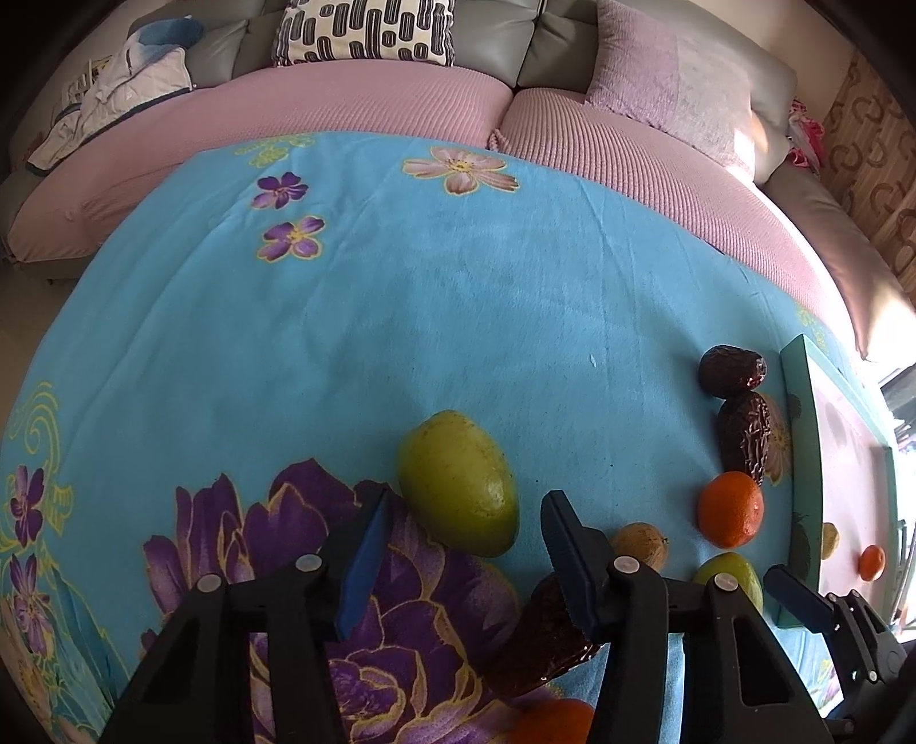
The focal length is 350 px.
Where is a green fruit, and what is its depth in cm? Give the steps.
Pixel: (453, 471)
Endpoints: (416, 518), (505, 459)
Apparent span = √((505 − 416)² + (518 − 459)²) = 107 px
Physical span ≈ 3.5 cm
Distance from the camera = focal length × physical span / apparent span = 350 × 3.5 / 107 = 11.4 cm
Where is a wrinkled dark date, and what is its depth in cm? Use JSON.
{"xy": [730, 370], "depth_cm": 15.8}
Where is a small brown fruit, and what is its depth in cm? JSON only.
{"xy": [640, 541], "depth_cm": 11.4}
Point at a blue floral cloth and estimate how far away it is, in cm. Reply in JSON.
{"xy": [303, 295], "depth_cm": 15.5}
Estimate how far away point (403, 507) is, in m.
0.125
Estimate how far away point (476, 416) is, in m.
0.146
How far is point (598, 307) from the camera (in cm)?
18.6
